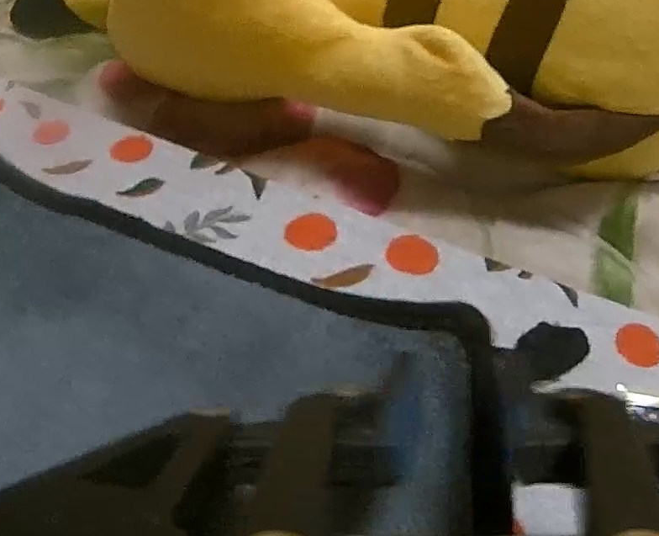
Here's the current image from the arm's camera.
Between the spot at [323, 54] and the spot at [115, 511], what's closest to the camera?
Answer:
The spot at [115, 511].
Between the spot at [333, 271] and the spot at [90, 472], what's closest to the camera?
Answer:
The spot at [90, 472].
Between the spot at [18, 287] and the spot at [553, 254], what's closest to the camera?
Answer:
The spot at [18, 287].
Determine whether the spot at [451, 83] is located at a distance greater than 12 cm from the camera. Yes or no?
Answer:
yes
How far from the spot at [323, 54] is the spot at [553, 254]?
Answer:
15.0 cm
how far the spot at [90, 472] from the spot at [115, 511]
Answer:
Roughly 1.4 cm.
